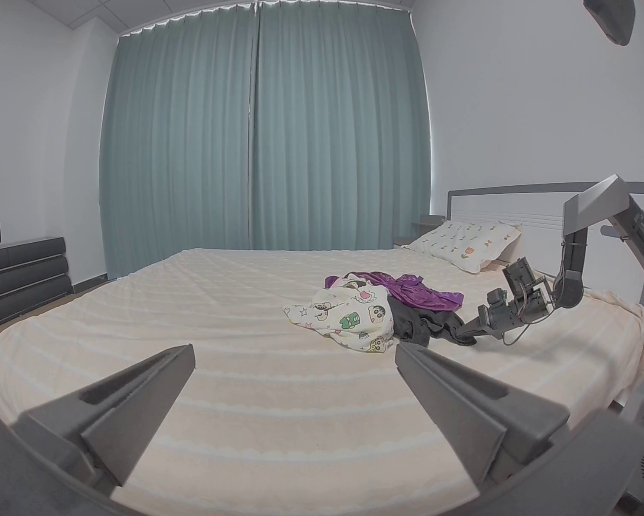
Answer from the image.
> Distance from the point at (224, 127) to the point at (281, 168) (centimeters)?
63.8 centimeters
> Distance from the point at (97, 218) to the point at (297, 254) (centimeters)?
216.4 centimeters
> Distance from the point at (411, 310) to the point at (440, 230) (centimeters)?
117.8 centimeters
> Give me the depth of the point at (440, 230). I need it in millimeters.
1507 millimeters
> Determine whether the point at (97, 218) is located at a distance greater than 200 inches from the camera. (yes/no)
no
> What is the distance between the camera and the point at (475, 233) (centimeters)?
115.6 centimeters
